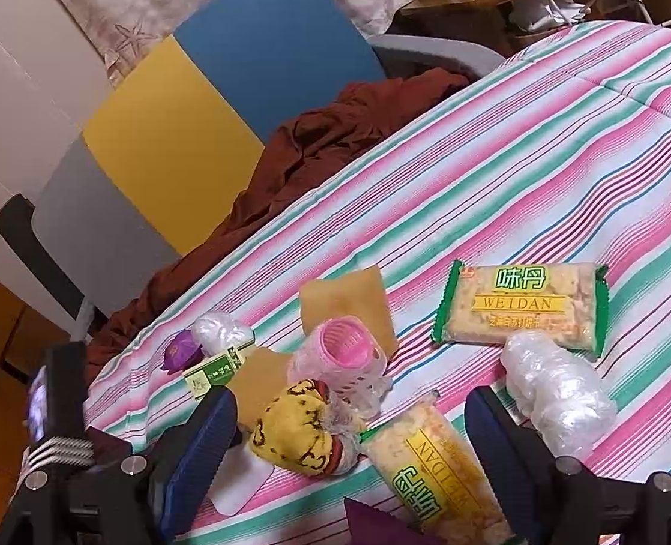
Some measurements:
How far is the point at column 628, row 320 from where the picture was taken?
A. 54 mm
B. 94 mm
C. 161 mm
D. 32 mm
C
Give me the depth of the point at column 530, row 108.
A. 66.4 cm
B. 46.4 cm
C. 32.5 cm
C
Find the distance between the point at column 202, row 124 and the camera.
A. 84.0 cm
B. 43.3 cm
A
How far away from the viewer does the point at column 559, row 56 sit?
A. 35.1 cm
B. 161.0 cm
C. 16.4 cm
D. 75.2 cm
A
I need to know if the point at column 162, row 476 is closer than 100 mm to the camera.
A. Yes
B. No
A
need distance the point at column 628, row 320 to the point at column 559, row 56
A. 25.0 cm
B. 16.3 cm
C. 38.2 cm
C
